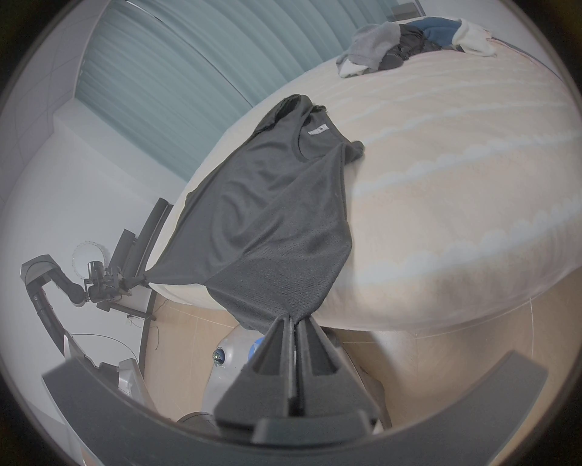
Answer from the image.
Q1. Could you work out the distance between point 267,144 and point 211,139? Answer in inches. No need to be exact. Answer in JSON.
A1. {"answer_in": 74}

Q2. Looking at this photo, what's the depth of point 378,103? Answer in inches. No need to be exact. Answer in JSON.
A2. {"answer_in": 7}

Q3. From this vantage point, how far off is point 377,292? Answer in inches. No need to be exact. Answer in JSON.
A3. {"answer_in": 4}

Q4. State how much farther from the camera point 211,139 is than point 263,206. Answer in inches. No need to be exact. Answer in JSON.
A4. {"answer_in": 56}

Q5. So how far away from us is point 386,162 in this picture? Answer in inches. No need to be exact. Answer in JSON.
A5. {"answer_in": 5}

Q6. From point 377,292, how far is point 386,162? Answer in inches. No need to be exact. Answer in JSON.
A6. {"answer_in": 5}

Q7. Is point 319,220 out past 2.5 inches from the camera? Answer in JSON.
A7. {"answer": true}

